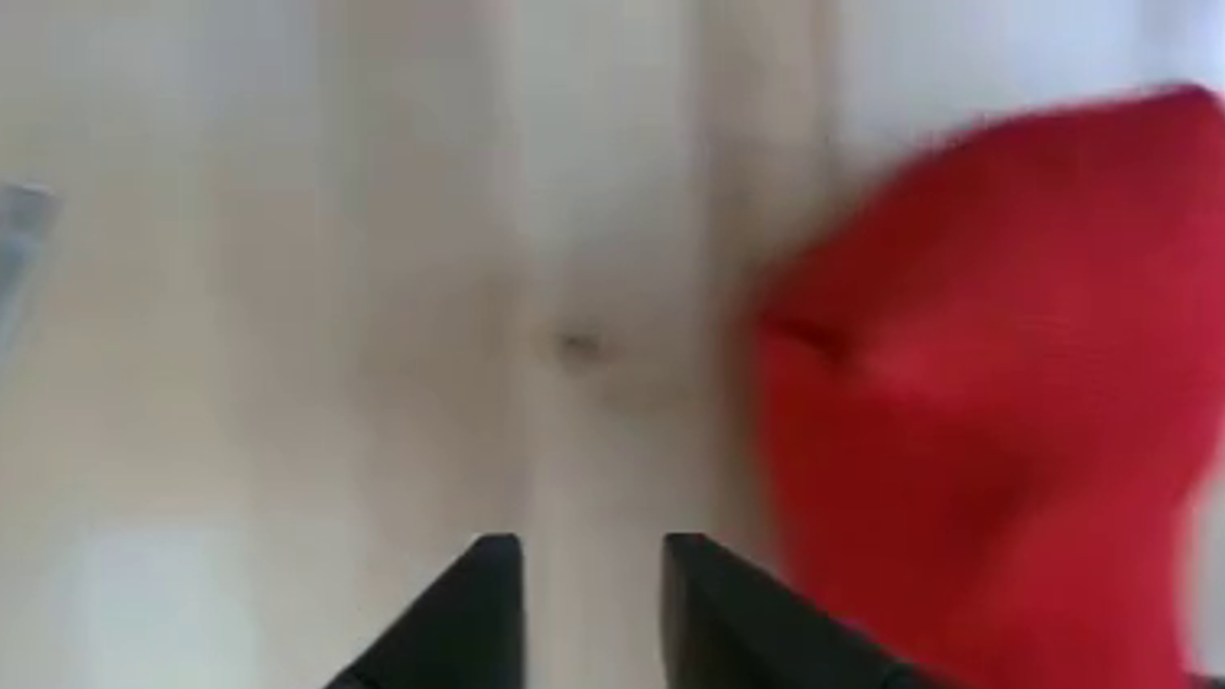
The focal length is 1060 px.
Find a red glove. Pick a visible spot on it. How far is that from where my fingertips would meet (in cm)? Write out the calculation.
Where the fingertips would meet: at (613, 592), depth ≈ 10.9 cm
Red glove: at (1005, 336), depth ≈ 12.6 cm
Ahead = object depth - fingertip depth = 12.6 - 10.9 = 1.7 cm
Right of the fingertips ≈ 4.9 cm
Down from the fingertips ≈ -2.8 cm
Total distance = sqrt(ahead^2 + right^2 + down^2) = sqrt(1.7^2 + 4.9^2 + (-2.8)^2) = 5.9 cm
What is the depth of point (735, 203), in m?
0.169
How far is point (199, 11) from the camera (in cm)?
14.7
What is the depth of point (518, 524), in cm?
17.1
